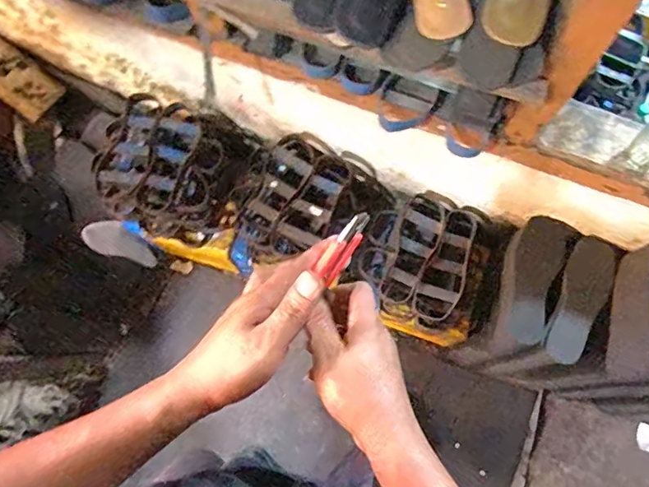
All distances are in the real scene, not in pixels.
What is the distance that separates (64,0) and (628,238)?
1.158 m

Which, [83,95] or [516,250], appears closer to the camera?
[516,250]

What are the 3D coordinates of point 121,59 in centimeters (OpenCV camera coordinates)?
(-41.1, -37.4, 108.8)

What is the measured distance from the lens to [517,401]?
1292 millimetres

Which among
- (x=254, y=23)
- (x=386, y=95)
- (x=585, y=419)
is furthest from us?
(x=585, y=419)

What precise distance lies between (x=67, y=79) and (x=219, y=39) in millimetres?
508

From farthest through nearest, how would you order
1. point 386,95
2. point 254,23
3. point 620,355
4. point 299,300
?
point 620,355, point 386,95, point 254,23, point 299,300

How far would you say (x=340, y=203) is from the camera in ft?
3.854

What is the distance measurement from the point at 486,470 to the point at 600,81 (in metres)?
0.986

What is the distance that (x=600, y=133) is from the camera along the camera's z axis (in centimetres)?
84.3

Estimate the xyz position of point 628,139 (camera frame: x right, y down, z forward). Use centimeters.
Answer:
(51.5, -17.6, 83.5)

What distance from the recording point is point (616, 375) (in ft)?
3.216

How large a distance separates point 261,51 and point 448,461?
1031mm

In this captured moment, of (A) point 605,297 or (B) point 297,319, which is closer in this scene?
(B) point 297,319

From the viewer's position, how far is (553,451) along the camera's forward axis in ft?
4.235

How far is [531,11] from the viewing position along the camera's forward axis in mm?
629

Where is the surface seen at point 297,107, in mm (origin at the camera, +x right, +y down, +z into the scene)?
(-54, -278, 1062)

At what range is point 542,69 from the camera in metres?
0.659

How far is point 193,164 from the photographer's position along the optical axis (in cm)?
105.1

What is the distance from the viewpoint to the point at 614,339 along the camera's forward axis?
978 millimetres

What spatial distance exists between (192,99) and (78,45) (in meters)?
0.248

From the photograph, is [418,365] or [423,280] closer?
[423,280]

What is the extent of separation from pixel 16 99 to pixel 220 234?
0.516m
